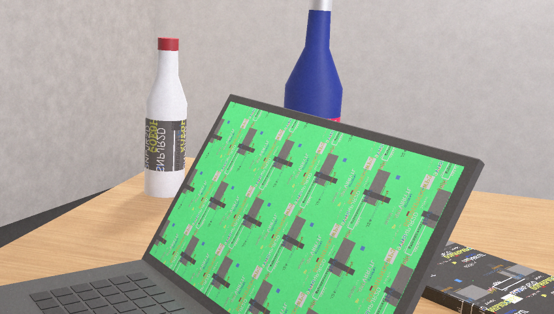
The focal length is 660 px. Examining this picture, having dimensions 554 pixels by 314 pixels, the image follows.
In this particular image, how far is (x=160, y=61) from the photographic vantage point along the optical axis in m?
0.944

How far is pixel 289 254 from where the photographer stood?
1.832 feet

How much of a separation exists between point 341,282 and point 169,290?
0.202m

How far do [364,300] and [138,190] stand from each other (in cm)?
58.8

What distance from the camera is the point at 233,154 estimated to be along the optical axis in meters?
0.675

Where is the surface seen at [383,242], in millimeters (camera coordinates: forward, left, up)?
(497, -80, -64)

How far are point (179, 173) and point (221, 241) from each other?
36.5cm

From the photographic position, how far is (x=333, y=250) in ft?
1.728

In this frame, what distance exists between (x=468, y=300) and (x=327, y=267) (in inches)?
8.04

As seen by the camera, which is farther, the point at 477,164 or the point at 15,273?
the point at 15,273

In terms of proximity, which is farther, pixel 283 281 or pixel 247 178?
pixel 247 178

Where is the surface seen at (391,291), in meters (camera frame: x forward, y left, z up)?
(0.473, -0.082, -0.097)

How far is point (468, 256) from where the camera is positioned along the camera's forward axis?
0.772m

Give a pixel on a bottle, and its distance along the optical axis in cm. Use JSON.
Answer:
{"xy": [165, 125], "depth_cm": 94.7}

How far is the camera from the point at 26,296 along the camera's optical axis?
601 mm

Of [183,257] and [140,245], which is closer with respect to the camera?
[183,257]

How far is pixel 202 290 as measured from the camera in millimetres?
614

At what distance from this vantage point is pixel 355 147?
56.0cm
